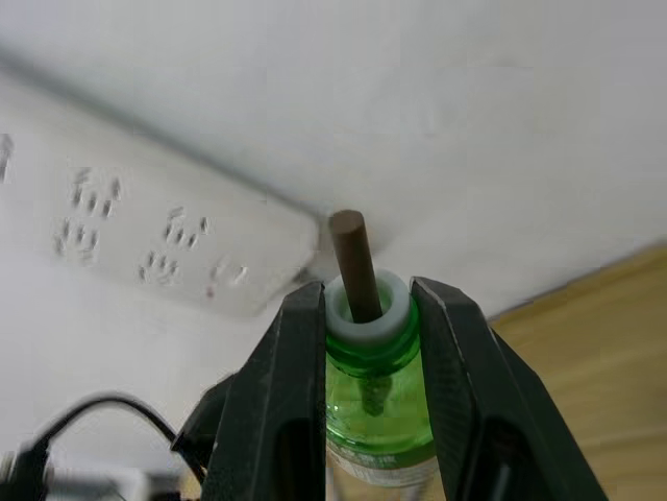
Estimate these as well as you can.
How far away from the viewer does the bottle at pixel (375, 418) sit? 94 millimeters.
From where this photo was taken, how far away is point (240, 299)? 248 millimeters.
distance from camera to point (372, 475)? 101 millimeters.
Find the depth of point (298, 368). 66 millimeters.
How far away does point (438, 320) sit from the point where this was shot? 80 millimeters.
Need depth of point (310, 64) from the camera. 166 millimeters.
